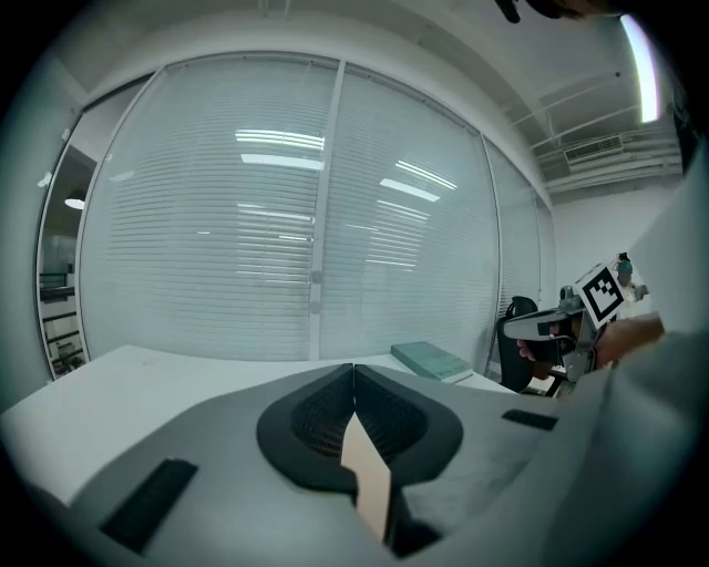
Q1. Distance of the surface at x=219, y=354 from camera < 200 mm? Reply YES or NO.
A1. NO

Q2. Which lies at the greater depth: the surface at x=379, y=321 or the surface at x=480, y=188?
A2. the surface at x=480, y=188

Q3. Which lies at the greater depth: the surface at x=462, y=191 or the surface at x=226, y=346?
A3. the surface at x=462, y=191

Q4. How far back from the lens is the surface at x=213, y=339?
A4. roughly 425 mm

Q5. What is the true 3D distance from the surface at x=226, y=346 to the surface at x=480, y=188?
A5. roughly 1472 mm

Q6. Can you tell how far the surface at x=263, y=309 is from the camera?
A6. roughly 481 mm

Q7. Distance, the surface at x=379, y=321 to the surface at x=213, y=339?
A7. roughly 574 mm

